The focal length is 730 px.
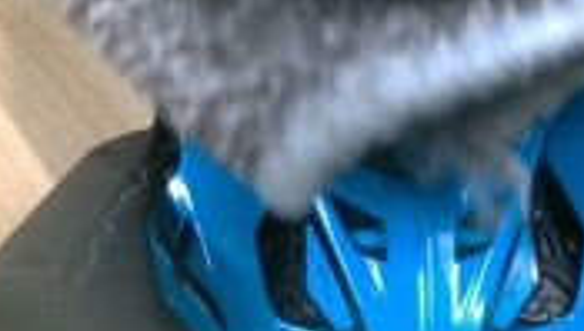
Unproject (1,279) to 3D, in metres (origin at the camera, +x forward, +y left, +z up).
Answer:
(0.063, 0.024, -0.010)

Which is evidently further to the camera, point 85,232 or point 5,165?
point 5,165

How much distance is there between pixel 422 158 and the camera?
0.08m

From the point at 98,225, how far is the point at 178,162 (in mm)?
11

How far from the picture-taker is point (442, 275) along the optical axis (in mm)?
77

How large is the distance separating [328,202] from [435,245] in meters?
0.01

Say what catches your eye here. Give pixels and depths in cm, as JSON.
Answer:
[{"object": "blue helmet", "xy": [425, 315], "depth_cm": 7.6}]

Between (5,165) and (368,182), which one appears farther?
(5,165)

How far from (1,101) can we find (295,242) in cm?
7.3

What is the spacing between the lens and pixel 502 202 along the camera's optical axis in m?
0.07

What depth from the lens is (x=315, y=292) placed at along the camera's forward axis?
0.07 metres

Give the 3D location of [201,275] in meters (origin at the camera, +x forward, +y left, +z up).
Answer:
(0.073, 0.009, -0.011)

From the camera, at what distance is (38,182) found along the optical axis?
0.12 m

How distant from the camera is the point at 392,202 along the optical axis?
0.260 feet

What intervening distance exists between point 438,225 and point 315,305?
0.02 meters

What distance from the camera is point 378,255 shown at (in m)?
0.08

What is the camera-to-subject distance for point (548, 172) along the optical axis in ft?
0.23
